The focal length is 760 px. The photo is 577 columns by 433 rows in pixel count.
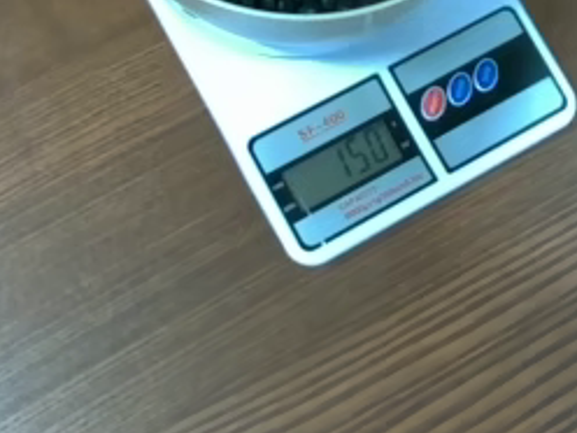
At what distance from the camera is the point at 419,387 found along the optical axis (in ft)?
1.088

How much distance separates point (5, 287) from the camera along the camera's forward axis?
13.25 inches

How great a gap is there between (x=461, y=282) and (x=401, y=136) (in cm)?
7.1

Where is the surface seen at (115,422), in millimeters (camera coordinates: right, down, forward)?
(-72, 85, 327)

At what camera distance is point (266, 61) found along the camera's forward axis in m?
0.333

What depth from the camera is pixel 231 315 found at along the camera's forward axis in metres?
0.336

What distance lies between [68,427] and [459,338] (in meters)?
0.170

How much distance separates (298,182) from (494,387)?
0.123m

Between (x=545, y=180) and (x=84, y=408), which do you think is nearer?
(x=84, y=408)

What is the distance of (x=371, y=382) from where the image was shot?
332mm

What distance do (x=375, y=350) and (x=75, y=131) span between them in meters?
0.168

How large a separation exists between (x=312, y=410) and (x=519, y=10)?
20.3 centimetres

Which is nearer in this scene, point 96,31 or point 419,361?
point 419,361

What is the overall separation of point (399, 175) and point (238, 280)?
8.4 cm

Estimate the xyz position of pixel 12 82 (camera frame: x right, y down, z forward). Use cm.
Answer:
(-12.9, -6.3, 35.4)

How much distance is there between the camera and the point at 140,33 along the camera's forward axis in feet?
1.180

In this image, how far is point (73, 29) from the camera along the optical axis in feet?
1.179

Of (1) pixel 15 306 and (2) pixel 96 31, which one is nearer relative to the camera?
(1) pixel 15 306

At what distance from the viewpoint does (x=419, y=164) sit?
0.333 metres

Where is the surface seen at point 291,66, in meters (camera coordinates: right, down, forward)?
(0.002, -0.067, 0.333)

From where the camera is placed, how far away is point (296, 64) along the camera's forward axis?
33.3cm
